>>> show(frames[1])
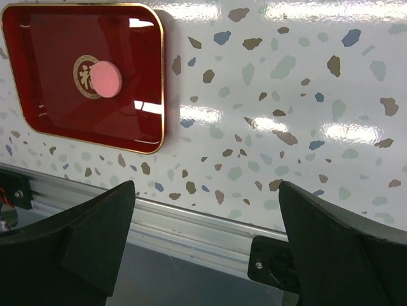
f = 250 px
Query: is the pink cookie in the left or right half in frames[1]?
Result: left
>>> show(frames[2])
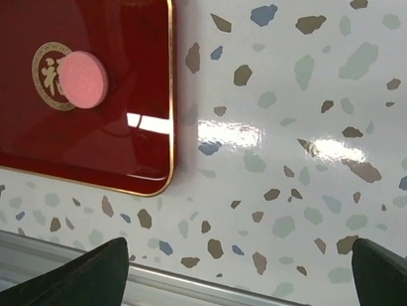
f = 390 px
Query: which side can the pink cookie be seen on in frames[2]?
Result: left
